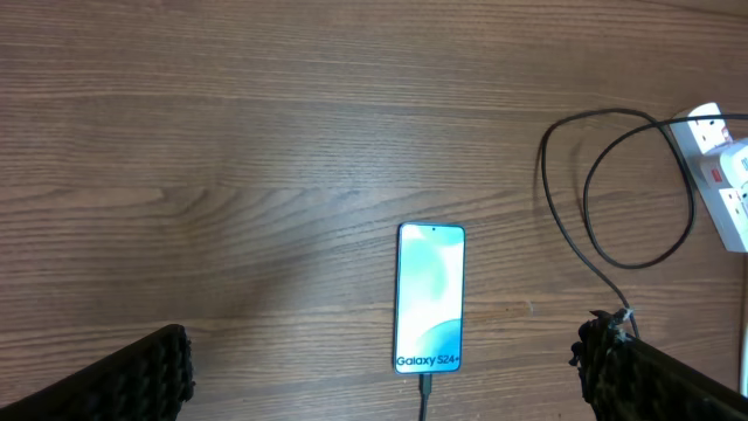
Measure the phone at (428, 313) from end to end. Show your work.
Physical size ≈ 15.7 cm
Edge pixels: (427, 372), (432, 223)
Size in the image = √((432 - 427)² + (372 - 223)²) = 149 px
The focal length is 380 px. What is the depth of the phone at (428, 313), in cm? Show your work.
Distance = focal length × physical size / size in the image = 380 × 15.7 / 149 = 40.0 cm
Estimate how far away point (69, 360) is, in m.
0.329
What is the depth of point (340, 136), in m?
0.397
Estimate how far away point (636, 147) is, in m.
0.492
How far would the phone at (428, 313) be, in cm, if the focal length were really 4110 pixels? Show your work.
Distance = focal length × physical size / size in the image = 4110 × 15.7 / 149 = 433.1 cm
